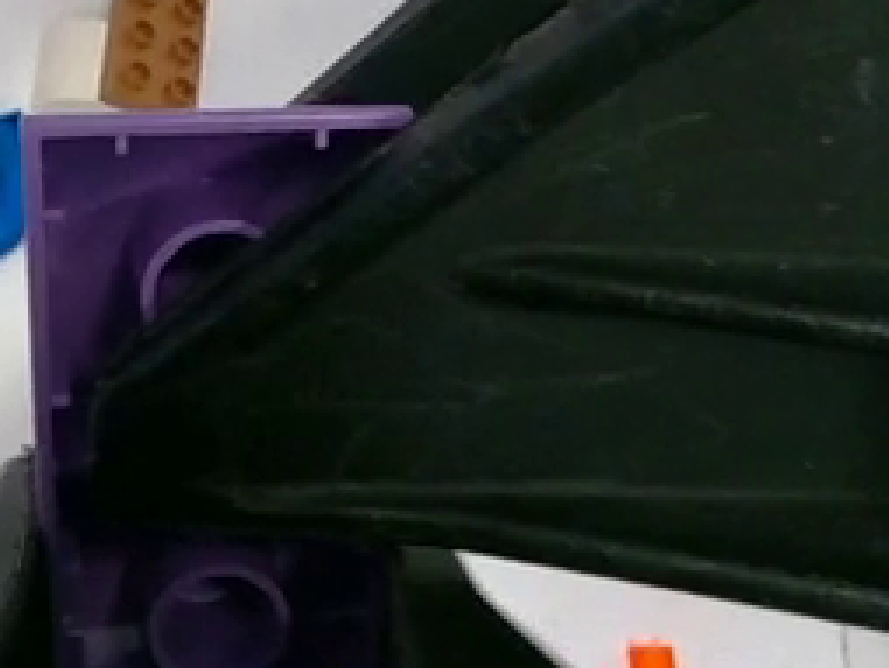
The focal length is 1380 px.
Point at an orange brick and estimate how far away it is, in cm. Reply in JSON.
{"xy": [155, 19], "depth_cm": 45.8}
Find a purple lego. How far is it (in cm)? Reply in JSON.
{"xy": [218, 659], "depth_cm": 9.4}
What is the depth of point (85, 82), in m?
0.450
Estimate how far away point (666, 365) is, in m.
0.110
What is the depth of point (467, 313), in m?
0.107
